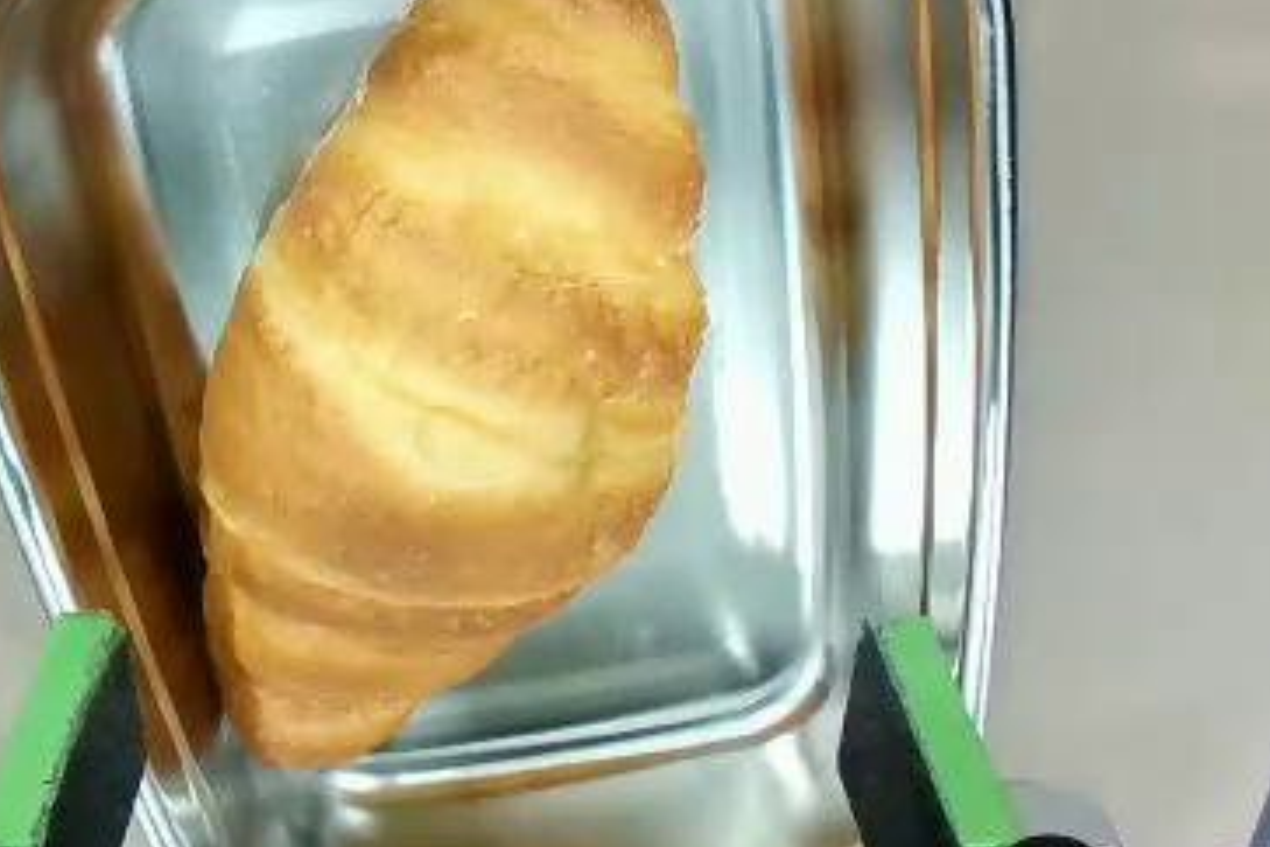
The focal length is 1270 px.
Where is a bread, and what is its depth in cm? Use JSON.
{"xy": [467, 320], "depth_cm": 15.5}
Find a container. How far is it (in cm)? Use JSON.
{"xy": [614, 810], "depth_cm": 22.7}
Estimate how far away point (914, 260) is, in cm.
16.7
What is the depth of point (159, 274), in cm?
19.5
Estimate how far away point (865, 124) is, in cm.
17.3
